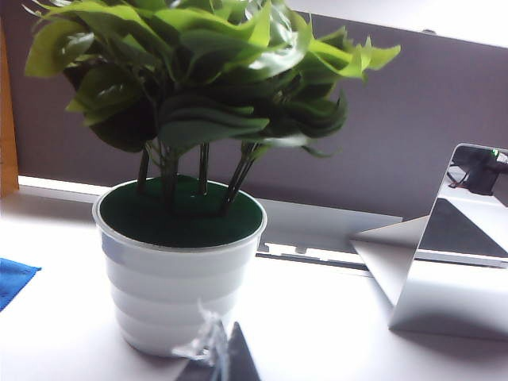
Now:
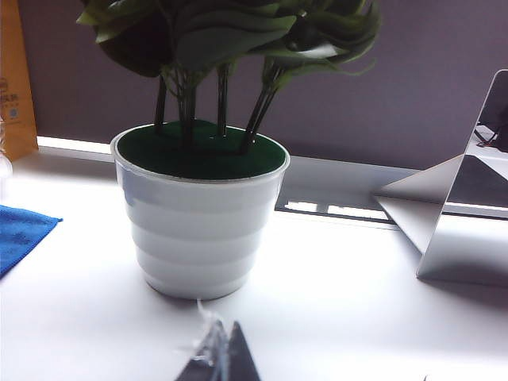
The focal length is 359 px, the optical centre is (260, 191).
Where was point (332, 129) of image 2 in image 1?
[310, 176]
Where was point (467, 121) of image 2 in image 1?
[436, 174]
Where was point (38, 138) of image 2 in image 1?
[19, 177]
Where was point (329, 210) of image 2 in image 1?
[306, 253]
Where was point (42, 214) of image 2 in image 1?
[21, 263]
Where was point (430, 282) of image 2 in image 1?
[402, 334]
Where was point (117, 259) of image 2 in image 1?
[94, 312]
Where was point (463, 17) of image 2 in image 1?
[432, 76]
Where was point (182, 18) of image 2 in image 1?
[167, 107]
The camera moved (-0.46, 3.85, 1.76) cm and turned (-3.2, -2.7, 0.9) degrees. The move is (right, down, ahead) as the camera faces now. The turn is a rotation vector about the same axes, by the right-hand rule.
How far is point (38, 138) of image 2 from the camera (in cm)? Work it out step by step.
In image 1: (19, 177)
Lens distortion: small
With the camera's turn undone = (19, 177) rotated by (3.2, 2.7, -0.9) degrees = (42, 161)
Disparity in y = 161 - 138 = 23 px
Pixels from centre = 161 - 191 = -30 px
Depth = (focal length * move down - pixels from centre * move ahead) / disparity = (359 * 3.85 - (-30) * 1.76) / 23 = (1382.15 - (-52.8)) / 23 = 1434.95 / 23 = 62.4 cm
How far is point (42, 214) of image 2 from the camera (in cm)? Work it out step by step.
In image 1: (21, 263)
Lens distortion: small
With the camera's turn undone = (21, 263) rotated by (3.2, 2.7, -0.9) degrees = (48, 244)
Disparity in y = 244 - 214 = 30 px
Pixels from centre = 244 - 191 = 53 px
Depth = (focal length * move down - pixels from centre * move ahead) / disparity = (359 * 3.85 - 53 * 1.76) / 30 = (1382.15 - 93.28) / 30 = 1288.87 / 30 = 43.0 cm
